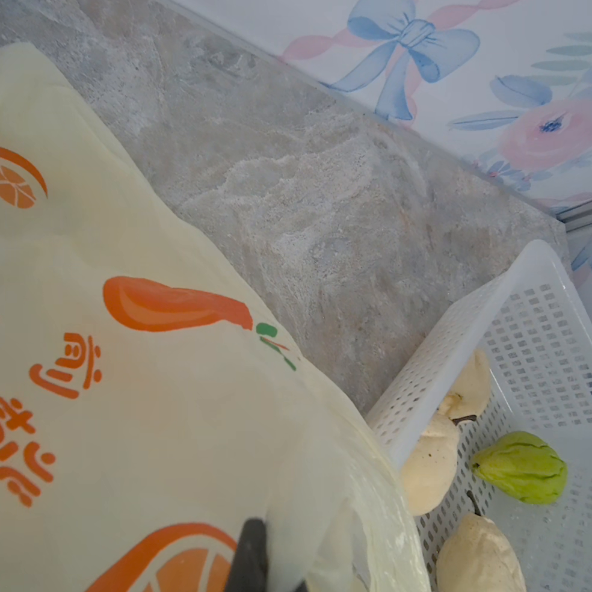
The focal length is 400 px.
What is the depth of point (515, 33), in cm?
38.4
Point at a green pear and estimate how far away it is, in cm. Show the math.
Location: (522, 467)
Opposite edges: (506, 493), (539, 438)
Size in the image = √((539 - 506)² + (493 - 438)²) = 64 px
Actual size ≈ 6.3 cm
Depth = focal length × actual size / size in the image = 400 × 6.3 / 64 = 39.4 cm
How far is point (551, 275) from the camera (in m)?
0.390
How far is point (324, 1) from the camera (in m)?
0.358
